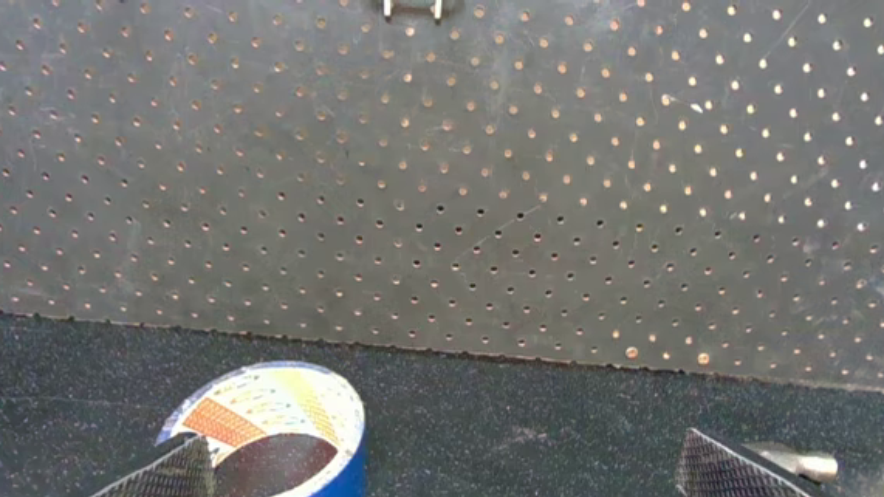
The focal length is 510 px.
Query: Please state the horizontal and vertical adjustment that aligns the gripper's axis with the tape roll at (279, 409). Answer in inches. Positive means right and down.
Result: [-3.7, 4.6]
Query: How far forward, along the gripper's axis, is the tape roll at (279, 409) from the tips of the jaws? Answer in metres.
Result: 0.136
